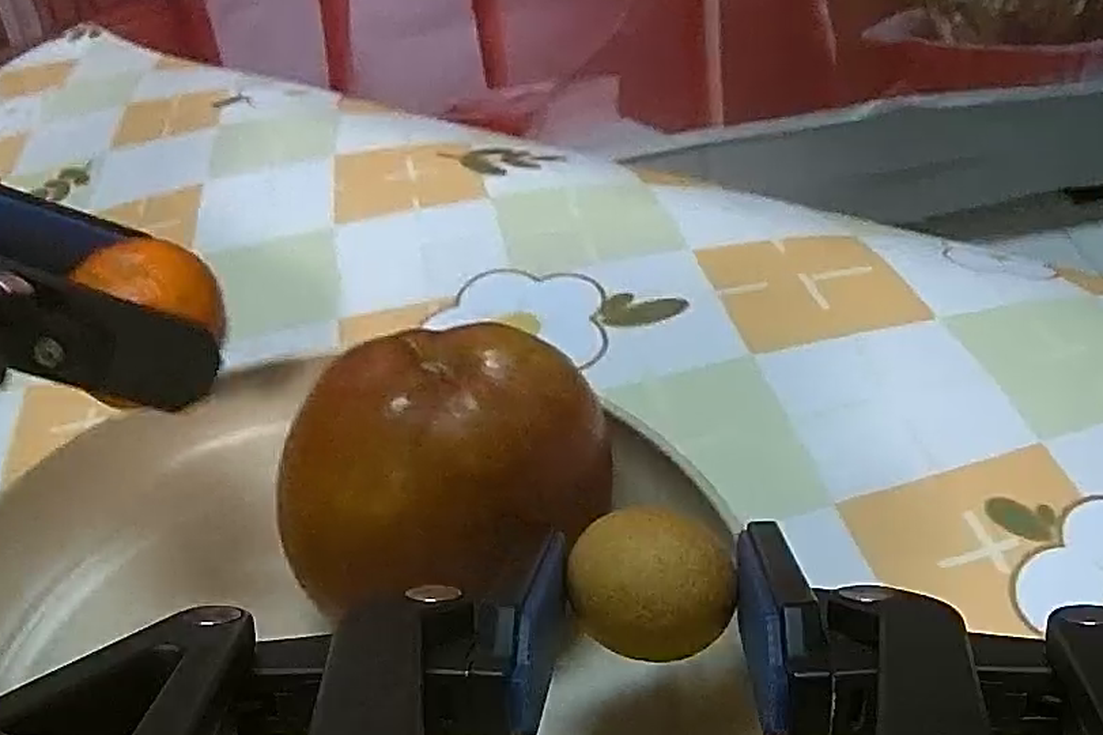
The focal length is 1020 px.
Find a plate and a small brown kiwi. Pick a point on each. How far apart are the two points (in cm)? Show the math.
Plate: at (150, 516), depth ≈ 22.4 cm
Small brown kiwi: at (648, 572), depth ≈ 13.1 cm
Offset across the image ≈ 12.4 cm
Depth offset = 22.4 - 13.1 = 9.3 cm
Total distance = √(offset across the image² + depth offset²) = √(12.4² + 9.3²) = 15.5 cm
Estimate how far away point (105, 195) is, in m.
0.376
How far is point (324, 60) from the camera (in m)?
0.812
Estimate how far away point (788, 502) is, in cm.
23.1
